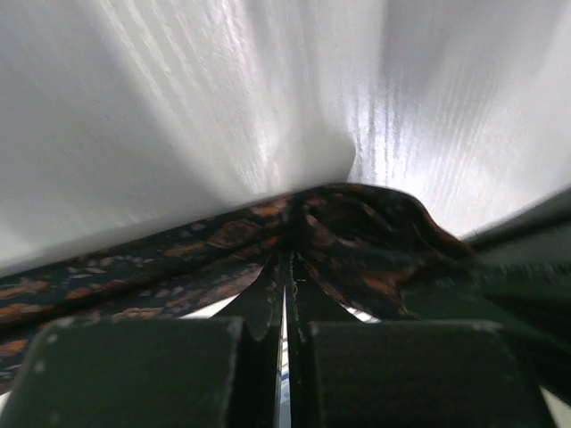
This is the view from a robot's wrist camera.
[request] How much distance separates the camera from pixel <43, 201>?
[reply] 3.7 inches
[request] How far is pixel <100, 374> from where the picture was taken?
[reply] 1.2 inches
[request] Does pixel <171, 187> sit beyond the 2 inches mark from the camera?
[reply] yes
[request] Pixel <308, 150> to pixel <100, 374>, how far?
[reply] 3.9 inches
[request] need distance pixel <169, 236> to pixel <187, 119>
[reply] 1.8 inches
